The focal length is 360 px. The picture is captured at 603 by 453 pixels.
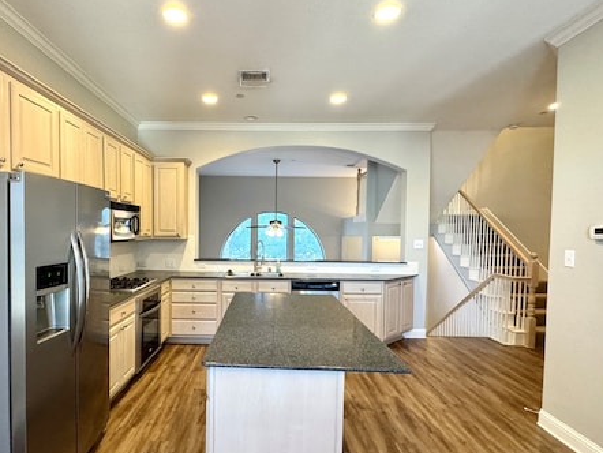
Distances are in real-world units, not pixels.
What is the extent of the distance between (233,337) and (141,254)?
11.4ft

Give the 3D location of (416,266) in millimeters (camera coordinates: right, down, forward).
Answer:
(1548, 581, 5286)

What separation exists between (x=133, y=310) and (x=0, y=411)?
168 centimetres

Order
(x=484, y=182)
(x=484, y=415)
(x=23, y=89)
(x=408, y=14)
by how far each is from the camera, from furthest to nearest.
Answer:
(x=484, y=182) > (x=484, y=415) > (x=408, y=14) > (x=23, y=89)

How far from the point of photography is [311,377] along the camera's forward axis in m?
1.57

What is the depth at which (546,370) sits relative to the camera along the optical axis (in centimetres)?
301

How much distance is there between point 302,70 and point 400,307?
3.27 meters

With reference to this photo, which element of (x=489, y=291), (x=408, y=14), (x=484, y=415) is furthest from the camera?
(x=489, y=291)

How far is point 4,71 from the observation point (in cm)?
188

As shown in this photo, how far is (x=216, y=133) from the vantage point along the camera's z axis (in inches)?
190

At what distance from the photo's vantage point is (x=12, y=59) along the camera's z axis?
7.34 ft

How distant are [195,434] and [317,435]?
133 centimetres

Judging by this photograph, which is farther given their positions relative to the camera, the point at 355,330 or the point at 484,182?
the point at 484,182

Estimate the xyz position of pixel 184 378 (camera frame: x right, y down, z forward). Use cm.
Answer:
(-118, 152, 336)

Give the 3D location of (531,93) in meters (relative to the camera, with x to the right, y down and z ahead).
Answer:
(2.28, -1.34, 4.14)

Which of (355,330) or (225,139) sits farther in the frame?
(225,139)

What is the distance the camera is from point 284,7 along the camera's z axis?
2.35 m

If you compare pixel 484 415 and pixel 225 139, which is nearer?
pixel 484 415

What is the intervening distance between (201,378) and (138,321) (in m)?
0.85

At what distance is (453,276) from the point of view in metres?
6.80

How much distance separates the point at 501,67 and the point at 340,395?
3.20 meters

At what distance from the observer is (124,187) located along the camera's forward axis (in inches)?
140

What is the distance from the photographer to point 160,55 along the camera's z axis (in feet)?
9.30
